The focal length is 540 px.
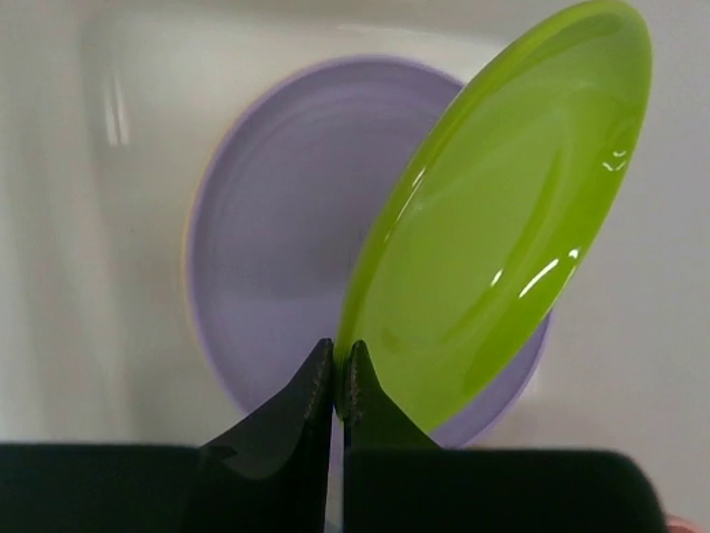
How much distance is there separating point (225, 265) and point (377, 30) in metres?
0.15

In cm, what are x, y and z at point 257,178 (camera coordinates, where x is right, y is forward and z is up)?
(-4.3, 24.2, 3.9)

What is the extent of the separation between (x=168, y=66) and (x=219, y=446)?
215 millimetres

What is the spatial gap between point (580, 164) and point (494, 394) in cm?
12.9

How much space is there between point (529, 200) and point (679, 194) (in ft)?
0.89

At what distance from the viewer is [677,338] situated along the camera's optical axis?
40.6 cm

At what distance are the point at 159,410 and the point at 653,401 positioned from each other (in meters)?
0.35

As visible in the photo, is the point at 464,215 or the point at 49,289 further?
the point at 49,289

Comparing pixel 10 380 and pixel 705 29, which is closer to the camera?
pixel 10 380

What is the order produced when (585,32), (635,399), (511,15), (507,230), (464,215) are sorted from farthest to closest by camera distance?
1. (635,399)
2. (511,15)
3. (507,230)
4. (464,215)
5. (585,32)

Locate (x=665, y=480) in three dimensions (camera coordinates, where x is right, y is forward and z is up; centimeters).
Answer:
(24.2, 40.4, -16.6)

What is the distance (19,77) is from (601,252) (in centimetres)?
34.8

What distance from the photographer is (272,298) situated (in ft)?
0.82

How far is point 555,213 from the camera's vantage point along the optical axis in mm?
217

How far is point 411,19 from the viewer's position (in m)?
0.29

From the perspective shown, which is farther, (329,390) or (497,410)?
(497,410)

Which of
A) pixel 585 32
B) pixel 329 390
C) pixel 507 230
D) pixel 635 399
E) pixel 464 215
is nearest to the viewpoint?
pixel 329 390

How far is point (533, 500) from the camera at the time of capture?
0.104ft

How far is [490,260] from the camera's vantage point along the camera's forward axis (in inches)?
8.07

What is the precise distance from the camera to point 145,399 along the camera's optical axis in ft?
0.81

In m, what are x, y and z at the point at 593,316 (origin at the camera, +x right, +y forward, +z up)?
(0.165, 0.367, -0.035)

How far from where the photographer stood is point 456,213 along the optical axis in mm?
173

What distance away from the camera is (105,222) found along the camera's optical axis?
0.778 feet
